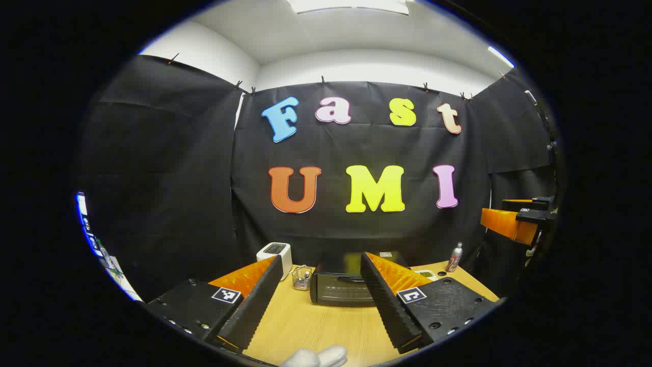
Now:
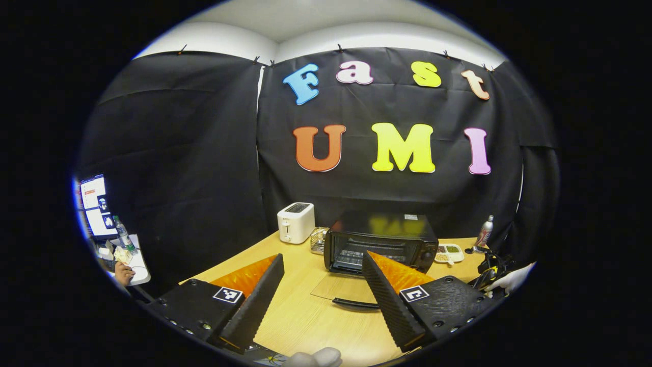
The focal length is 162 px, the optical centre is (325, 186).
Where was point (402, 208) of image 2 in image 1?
[375, 245]
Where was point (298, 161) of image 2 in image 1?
[272, 201]
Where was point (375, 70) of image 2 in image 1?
[354, 108]
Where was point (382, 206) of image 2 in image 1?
[357, 245]
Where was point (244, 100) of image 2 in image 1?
[222, 130]
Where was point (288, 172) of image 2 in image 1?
[262, 212]
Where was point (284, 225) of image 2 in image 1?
hidden
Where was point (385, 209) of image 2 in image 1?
[360, 248]
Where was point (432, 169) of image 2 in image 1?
[402, 208]
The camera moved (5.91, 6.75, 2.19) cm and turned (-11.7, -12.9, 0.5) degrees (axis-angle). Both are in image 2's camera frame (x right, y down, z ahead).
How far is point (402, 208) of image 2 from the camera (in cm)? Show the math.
In image 1: (375, 245)
Lens distortion: too large to triangulate
Depth by eye ≈ 72.3 cm
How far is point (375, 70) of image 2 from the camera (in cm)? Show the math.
In image 1: (354, 108)
Lens distortion: too large to triangulate
Depth by eye ≈ 69.9 cm
